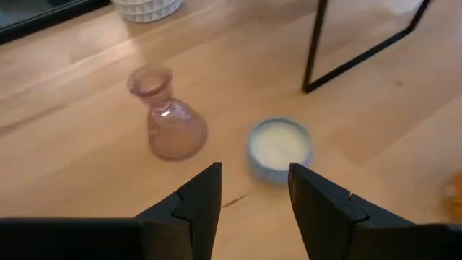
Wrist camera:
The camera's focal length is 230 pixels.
Operator: gripper pushed 5.9 inches where it points... still short of the round cream-filled candle holder @ (273, 172)?
Robot: no
Operator: Would the gripper have to move left or right to meet the round cream-filled candle holder @ (273, 172)?
Robot: right
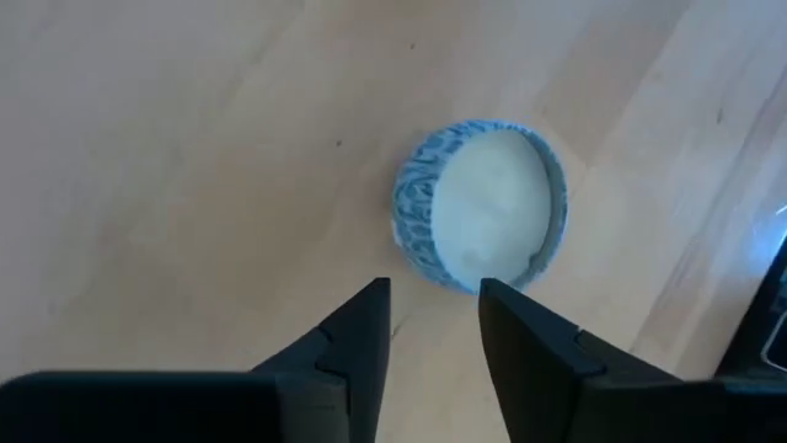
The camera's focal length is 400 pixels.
Operator: gripper pushed 0.94 inches where it points... still short of the blue-patterned round holder @ (419, 174)?
Robot: yes
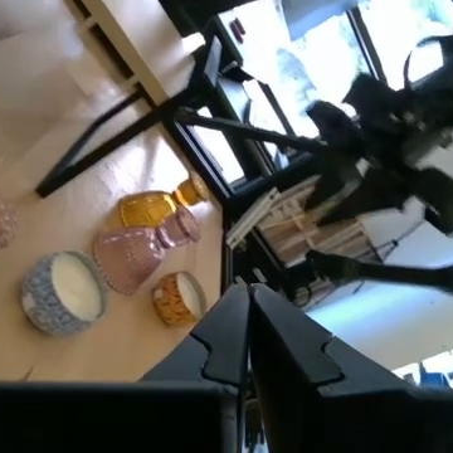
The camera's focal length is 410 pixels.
Operator: gripper pushed 5 inches where it points... still short of the orange-patterned holder @ (180, 301)?
Robot: yes
